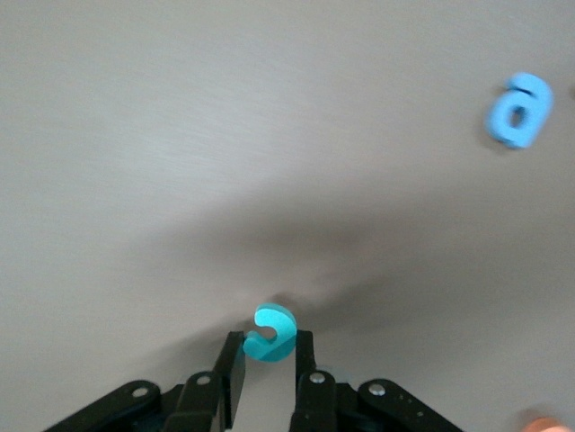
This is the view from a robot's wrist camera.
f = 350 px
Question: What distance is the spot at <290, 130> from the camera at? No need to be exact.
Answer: Roughly 17 centimeters from the viewpoint.

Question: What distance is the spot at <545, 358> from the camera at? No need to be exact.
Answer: Roughly 19 centimeters from the viewpoint.

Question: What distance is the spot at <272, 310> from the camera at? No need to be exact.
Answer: Roughly 16 centimeters from the viewpoint.

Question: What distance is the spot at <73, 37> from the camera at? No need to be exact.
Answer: Roughly 16 centimeters from the viewpoint.

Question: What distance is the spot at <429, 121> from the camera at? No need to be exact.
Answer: Roughly 17 centimeters from the viewpoint.

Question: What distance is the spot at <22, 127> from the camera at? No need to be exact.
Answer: Roughly 16 centimeters from the viewpoint.

